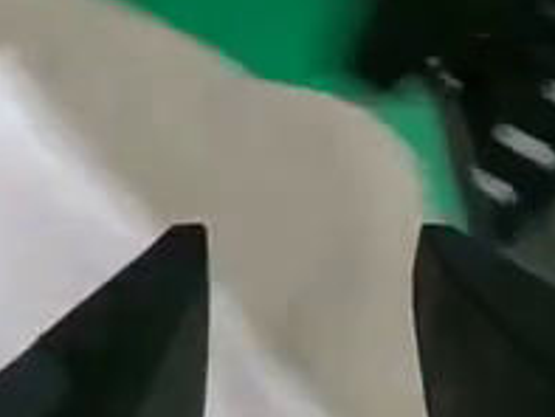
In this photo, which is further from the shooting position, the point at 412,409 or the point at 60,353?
the point at 412,409

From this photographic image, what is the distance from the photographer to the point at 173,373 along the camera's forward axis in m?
0.08

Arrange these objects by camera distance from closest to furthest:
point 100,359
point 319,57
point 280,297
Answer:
point 100,359 < point 280,297 < point 319,57

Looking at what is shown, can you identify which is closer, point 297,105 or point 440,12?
point 440,12

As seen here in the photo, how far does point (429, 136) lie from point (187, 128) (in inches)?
9.07

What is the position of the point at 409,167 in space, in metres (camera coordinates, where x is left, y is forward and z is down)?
(-0.035, 0.250, -0.012)

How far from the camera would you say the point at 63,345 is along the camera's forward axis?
0.237 feet

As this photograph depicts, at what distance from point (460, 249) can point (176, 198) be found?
104 mm

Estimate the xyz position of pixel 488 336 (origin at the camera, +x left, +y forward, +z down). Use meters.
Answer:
(-0.019, 0.086, 0.011)

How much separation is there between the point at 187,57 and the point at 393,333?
8.2cm

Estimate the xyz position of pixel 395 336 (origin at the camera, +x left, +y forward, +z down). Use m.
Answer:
(-0.025, 0.206, 0.027)

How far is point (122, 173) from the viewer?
0.19 metres

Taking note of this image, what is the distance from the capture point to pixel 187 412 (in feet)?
0.29

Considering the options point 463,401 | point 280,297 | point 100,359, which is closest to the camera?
point 100,359

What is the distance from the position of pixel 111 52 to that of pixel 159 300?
0.14 m

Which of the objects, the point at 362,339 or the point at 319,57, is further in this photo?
the point at 319,57

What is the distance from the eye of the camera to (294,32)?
404 mm

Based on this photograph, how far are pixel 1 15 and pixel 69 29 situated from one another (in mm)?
17

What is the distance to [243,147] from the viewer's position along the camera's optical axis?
0.696 feet

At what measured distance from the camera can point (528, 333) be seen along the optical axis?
7.8 centimetres

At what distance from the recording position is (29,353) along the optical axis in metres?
0.07

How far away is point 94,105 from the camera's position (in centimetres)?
19.8
